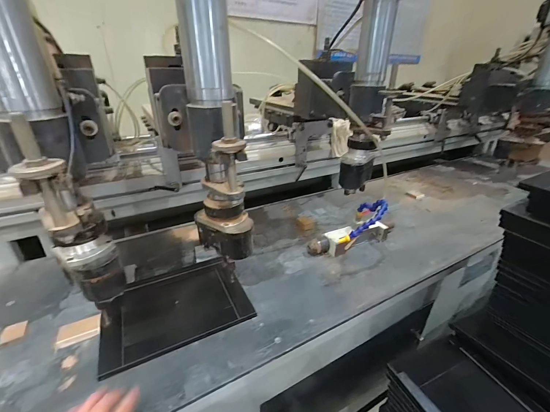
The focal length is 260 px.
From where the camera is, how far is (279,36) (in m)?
1.856

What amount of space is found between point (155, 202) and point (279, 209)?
411mm

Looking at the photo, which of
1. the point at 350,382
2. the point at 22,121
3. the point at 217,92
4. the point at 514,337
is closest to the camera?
the point at 22,121

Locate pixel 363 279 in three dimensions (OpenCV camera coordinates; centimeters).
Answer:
(22.4, 18.7, 67.2)

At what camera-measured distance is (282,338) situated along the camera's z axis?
0.509 metres

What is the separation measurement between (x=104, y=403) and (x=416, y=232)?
0.844 metres

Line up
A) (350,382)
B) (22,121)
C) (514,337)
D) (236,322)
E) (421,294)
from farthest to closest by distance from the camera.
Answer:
(350,382)
(421,294)
(514,337)
(236,322)
(22,121)

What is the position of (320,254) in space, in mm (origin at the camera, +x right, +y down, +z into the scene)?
(128, 134, 738)

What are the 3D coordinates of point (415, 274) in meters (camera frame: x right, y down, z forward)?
(0.350, 0.171, 0.659)

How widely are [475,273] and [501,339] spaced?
19.80 inches

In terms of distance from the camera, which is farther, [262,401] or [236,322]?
[262,401]

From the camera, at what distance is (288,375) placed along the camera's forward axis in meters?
0.648

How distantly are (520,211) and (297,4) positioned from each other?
1.808m

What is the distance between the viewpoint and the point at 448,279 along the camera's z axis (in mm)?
1158

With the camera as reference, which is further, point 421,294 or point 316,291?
point 421,294

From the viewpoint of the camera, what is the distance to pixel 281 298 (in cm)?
59.8

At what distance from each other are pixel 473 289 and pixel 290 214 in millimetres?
861

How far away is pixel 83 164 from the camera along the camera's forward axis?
42.7 cm

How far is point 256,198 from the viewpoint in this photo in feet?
3.356

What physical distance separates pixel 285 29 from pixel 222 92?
5.590ft

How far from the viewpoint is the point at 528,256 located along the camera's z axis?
1.773ft

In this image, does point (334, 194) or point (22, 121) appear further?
point (334, 194)

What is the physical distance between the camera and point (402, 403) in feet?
1.895
